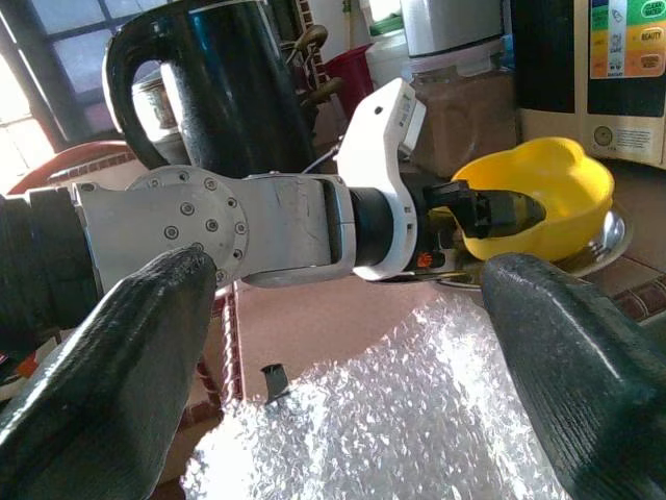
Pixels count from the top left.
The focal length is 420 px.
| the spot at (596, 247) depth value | 28.0 cm. |
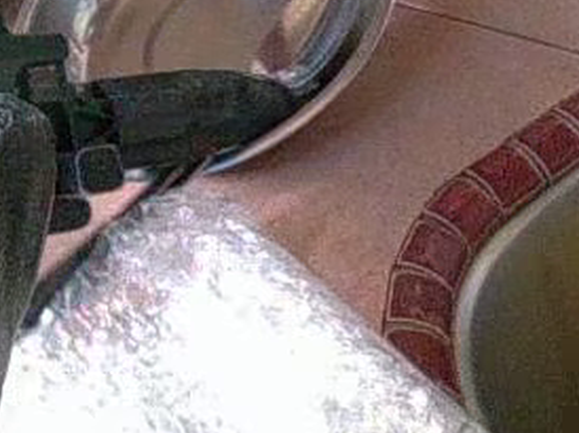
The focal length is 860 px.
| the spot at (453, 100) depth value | 30.6 cm. |
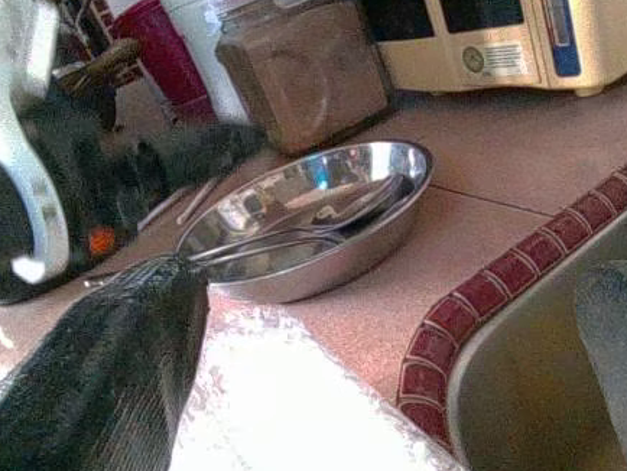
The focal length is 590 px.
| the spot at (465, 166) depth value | 37.2 cm. |
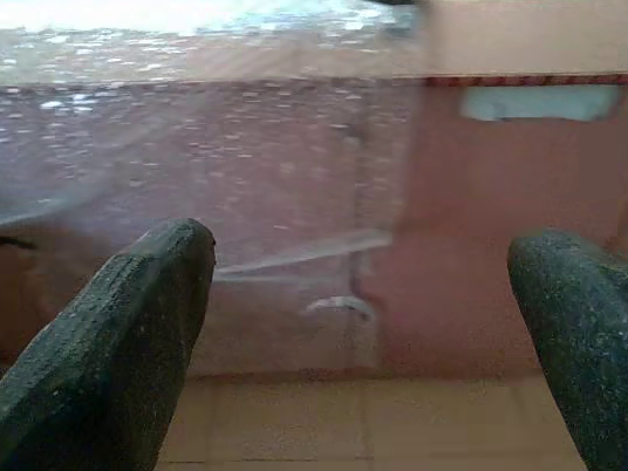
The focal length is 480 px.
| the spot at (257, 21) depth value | 33.6 cm. |
